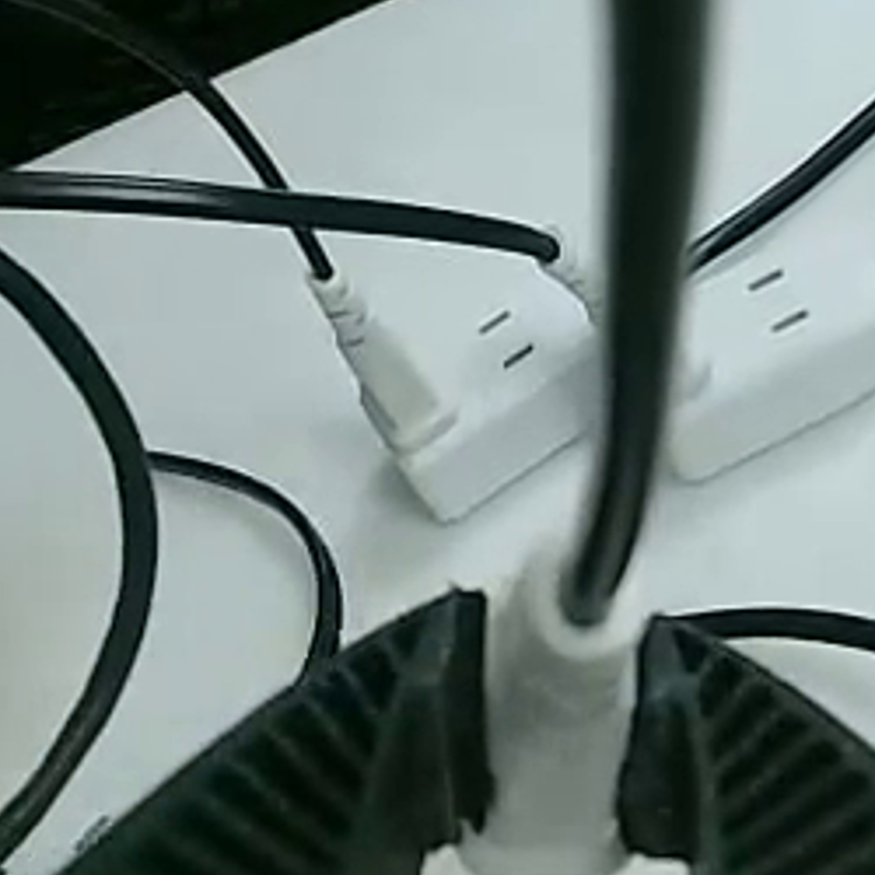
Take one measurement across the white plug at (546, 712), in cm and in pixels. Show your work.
Real span ≈ 1.1 cm
Edge pixels: (488, 708), (631, 718)
Span in the image = √((631 - 488)² + (718 - 708)²) = 143 px
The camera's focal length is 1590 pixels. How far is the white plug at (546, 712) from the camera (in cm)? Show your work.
Distance from the camera = focal length × real span / span in the image = 1590 × 1.1 / 143 = 12.2 cm
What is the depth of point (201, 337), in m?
0.372
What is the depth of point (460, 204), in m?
0.365
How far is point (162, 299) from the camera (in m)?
0.387
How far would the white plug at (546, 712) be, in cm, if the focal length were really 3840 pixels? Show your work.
Distance from the camera = focal length × real span / span in the image = 3840 × 1.1 / 143 = 29.5 cm
